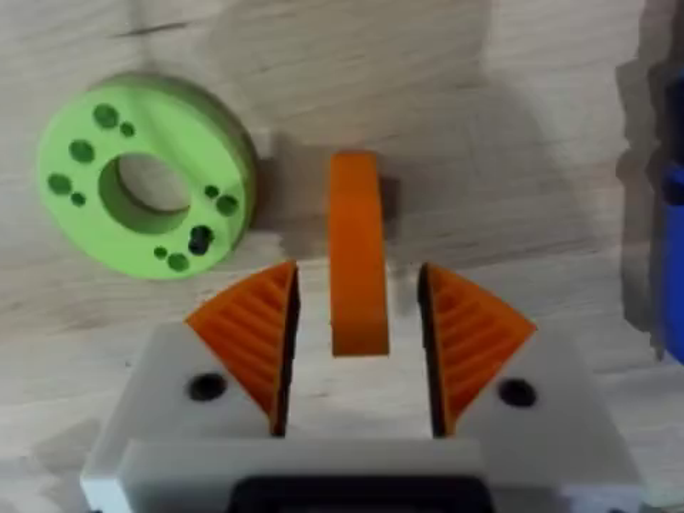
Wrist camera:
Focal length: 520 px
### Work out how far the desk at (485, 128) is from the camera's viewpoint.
Maybe 23cm.

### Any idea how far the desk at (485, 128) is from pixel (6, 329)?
My estimate is 27cm.

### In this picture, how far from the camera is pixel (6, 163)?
Depth: 23cm.

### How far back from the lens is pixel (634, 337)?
About 29cm from the camera.

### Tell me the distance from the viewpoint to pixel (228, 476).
10cm.

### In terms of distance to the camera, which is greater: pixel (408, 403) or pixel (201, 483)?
Farther: pixel (408, 403)

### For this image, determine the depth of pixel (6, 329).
Maybe 28cm.

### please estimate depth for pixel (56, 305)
It's about 28cm away.

